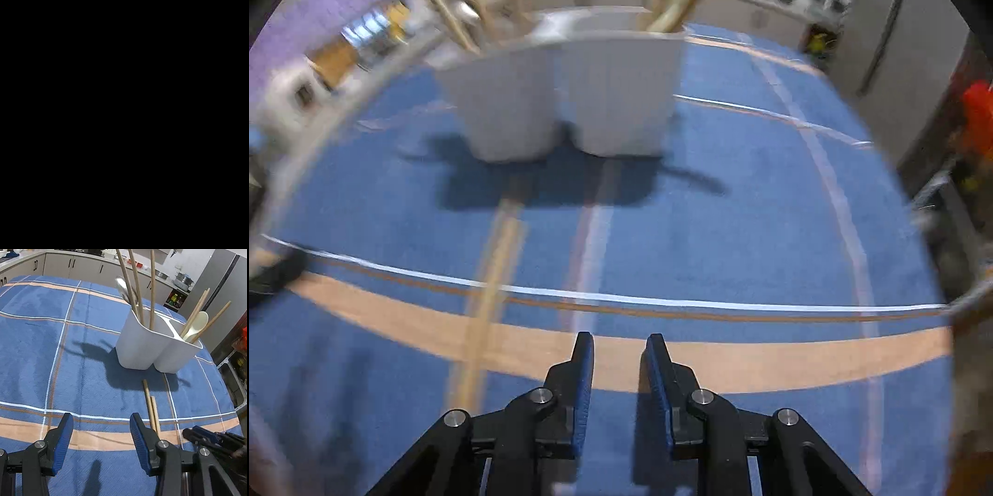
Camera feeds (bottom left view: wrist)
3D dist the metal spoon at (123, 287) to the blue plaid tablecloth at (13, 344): 0.205 metres
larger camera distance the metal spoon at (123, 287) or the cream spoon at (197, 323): the cream spoon
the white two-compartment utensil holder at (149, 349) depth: 0.224 metres
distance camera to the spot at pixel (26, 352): 0.193 metres
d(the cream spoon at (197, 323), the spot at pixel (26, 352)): 0.335 metres
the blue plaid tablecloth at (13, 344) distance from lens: 0.190 metres
